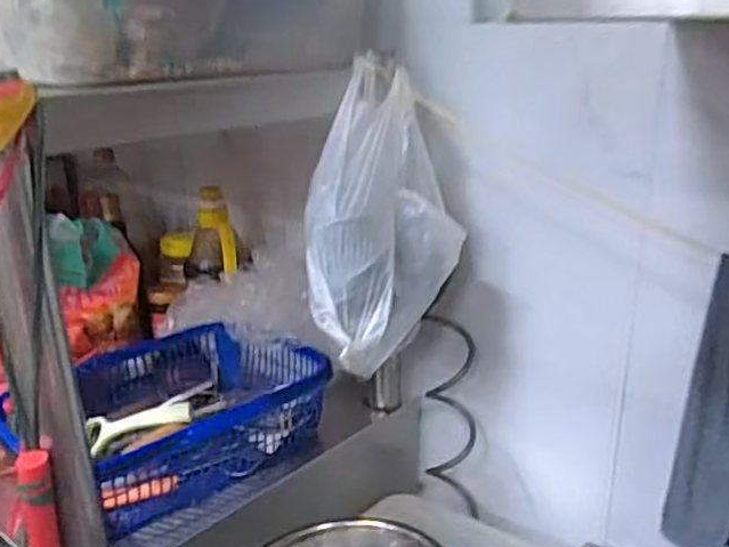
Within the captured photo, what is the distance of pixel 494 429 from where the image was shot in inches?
38.13

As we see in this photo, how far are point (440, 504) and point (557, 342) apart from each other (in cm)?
29.4

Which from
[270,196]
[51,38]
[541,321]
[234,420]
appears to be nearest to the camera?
[51,38]

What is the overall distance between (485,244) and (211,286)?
38.9 centimetres

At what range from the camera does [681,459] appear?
67.1 cm

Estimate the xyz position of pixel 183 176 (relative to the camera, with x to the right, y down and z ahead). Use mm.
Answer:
(-310, -166, 1244)

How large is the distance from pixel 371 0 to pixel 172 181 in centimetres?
53.6

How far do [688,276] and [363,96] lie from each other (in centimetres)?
39.4

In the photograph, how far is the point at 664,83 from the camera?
0.697 meters

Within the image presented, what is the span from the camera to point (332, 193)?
0.730 meters

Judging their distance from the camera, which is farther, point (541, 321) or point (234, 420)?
point (541, 321)

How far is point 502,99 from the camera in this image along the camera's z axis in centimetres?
83.3

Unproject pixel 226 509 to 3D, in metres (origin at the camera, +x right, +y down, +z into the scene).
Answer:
(-0.148, 0.254, 0.773)

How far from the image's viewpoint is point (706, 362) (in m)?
0.645

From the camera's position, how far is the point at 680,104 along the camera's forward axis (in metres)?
0.689

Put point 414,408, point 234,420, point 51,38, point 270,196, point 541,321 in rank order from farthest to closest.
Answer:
point 270,196 > point 414,408 > point 541,321 > point 234,420 > point 51,38

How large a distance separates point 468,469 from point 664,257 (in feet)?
1.387

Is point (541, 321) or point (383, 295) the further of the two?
point (541, 321)

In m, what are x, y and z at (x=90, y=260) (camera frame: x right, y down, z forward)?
(-0.414, -0.019, 1.102)

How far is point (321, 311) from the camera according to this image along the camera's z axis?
0.725 metres

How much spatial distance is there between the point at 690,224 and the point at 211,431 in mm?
542

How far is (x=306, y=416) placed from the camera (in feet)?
2.916

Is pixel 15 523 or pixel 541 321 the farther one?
pixel 541 321
